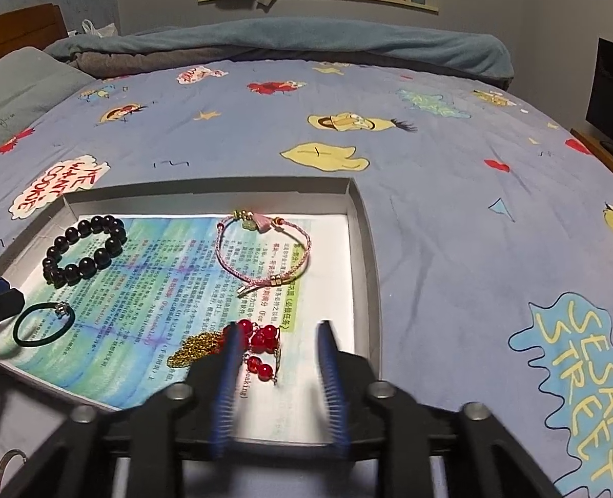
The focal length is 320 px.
<question>between pixel (166, 415) and pixel (511, 131) which is further from camera</question>
<answer>Pixel (511, 131)</answer>
<question>What's the depth of pixel (349, 100) in this frame?</question>
<answer>21.3 inches</answer>
<question>Which is farther away in this picture, pixel (61, 289) or pixel (491, 68)?</question>
<answer>Pixel (491, 68)</answer>
